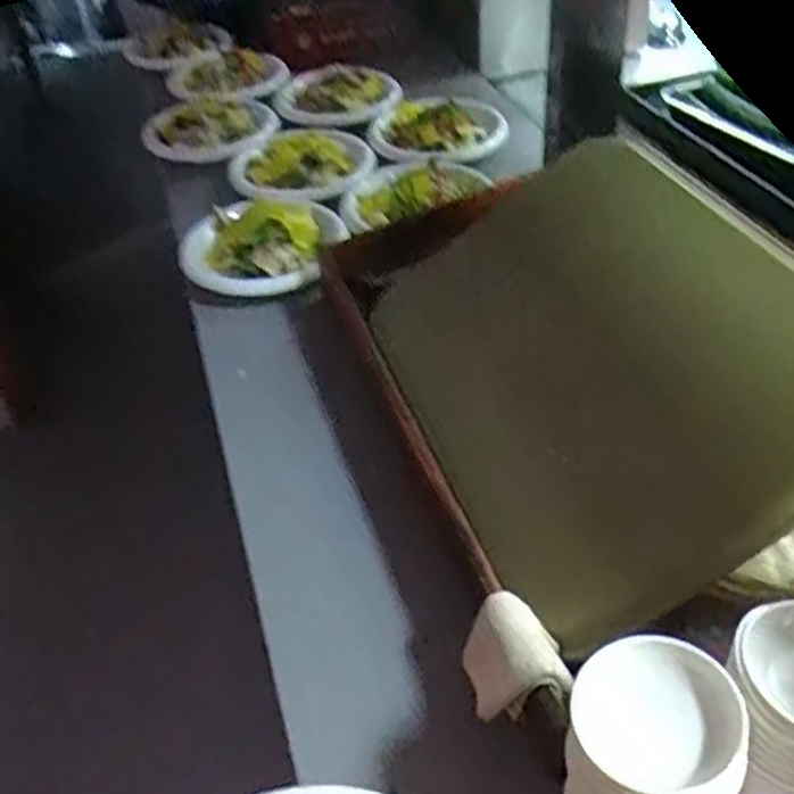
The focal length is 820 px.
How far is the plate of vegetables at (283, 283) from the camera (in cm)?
107.2
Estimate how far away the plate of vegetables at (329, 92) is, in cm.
139.3
